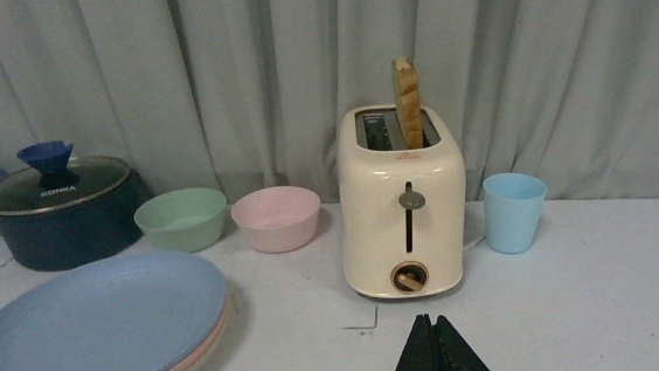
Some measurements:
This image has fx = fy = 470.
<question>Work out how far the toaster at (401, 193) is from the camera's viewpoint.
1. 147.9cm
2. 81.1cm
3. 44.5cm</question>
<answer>3</answer>
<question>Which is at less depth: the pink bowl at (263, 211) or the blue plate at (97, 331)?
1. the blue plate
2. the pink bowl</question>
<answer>1</answer>
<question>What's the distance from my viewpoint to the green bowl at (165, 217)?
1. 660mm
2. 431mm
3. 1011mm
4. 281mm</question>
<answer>1</answer>
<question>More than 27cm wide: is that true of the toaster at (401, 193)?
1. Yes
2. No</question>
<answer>2</answer>
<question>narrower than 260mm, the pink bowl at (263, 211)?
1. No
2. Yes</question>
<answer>2</answer>
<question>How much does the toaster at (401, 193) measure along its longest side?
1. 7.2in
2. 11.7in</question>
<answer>1</answer>
